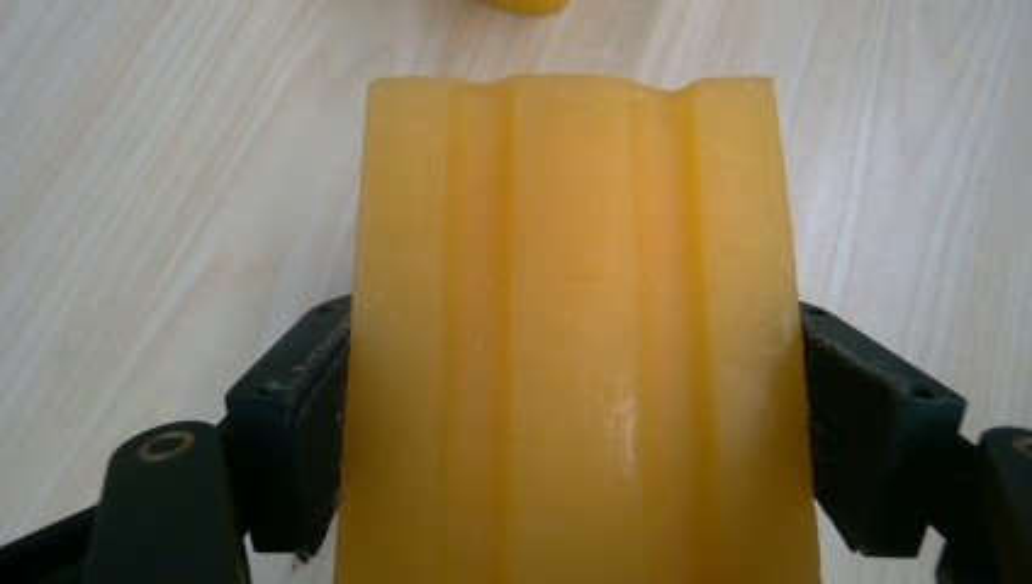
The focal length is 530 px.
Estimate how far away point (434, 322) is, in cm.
7.6
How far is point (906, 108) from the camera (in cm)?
16.2
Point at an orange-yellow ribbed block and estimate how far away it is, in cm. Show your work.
Pixel: (578, 446)
Opposite edges: (354, 330), (799, 330)
Span in pixels = 799 − 354 = 445 px
Real span ≈ 6.5 cm
Distance = focal length × real span ÷ span in pixels = 530 × 6.5 ÷ 445 = 7.7 cm
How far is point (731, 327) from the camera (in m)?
0.075
